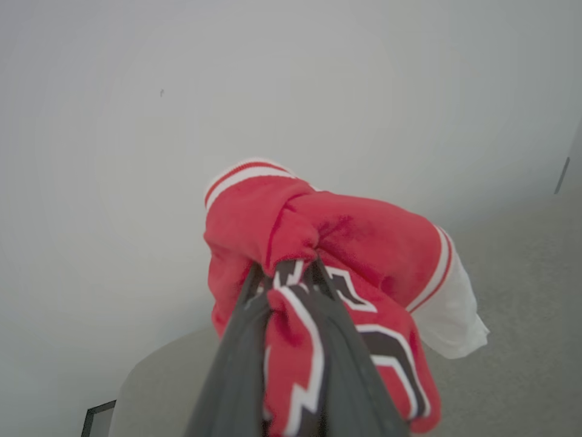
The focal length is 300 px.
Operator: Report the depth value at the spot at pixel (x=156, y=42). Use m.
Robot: It's 0.369 metres away.
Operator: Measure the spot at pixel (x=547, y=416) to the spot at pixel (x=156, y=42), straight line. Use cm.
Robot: 62.1 centimetres or so.
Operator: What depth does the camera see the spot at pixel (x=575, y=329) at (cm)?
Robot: Maybe 36.3 centimetres.
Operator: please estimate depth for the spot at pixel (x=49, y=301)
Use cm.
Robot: The spot at pixel (x=49, y=301) sits about 56.3 centimetres away.
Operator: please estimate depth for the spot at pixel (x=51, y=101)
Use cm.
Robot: It's roughly 39.1 centimetres from the lens.
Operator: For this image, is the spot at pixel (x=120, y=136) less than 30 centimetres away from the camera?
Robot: no
